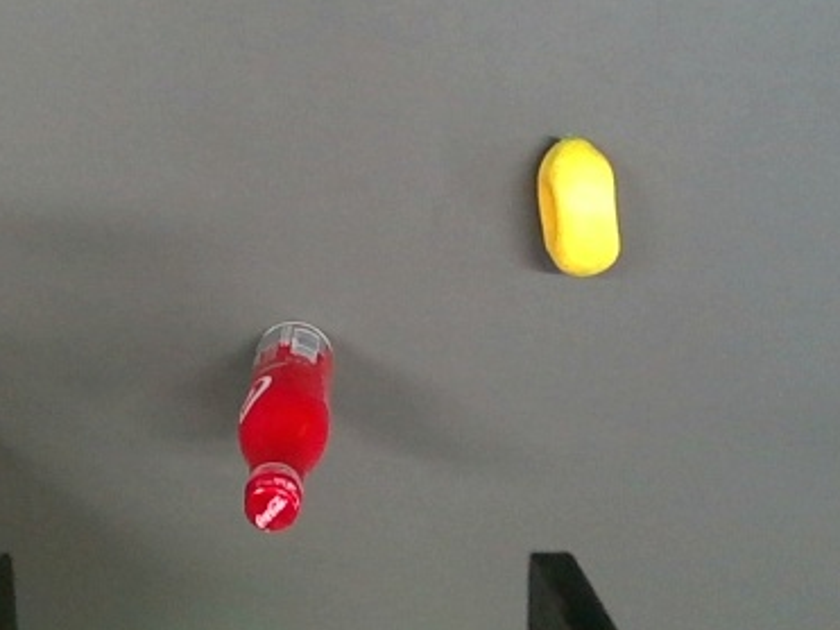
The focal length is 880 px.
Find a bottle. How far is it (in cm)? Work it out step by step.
Position in the image: (288, 404)
Edges: (238, 425), (326, 429)
Span in pixels = sqrt((326 - 238)^2 + (429 - 425)^2) = 88 px
True span: about 4.9 cm
Depth = focal length * true span / span in pixels = 880 * 4.9 / 88 = 49.0 cm
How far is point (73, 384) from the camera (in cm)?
61.1
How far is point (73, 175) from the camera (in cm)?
56.7
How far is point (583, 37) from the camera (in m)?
0.53
